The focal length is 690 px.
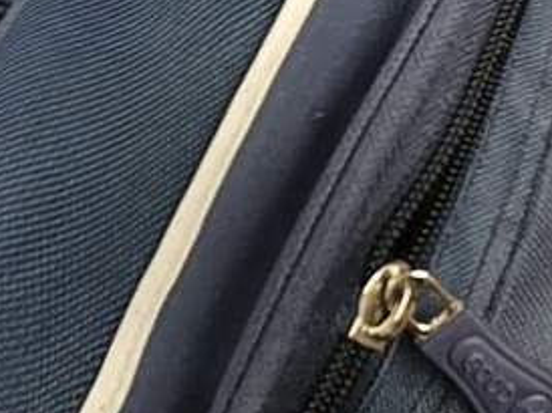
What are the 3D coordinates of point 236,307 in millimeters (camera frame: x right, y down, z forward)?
(-6, 16, 110)

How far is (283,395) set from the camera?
0.101 metres

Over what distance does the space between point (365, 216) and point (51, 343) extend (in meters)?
0.065

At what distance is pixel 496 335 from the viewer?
10.7cm

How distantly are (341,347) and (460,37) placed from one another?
0.191ft

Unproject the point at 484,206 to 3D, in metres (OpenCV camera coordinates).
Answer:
(0.036, 0.000, 0.117)

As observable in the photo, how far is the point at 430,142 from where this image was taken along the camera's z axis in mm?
114

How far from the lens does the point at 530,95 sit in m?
0.125

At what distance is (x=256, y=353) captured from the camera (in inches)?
4.01

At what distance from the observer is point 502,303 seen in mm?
111

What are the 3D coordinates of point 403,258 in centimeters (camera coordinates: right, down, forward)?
(2.1, 0.9, 11.2)

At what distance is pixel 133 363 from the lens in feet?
0.377

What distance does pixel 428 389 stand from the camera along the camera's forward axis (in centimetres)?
10.7

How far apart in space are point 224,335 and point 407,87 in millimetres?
51

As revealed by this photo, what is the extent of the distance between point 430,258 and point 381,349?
0.017m

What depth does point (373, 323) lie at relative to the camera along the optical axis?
10.7 centimetres
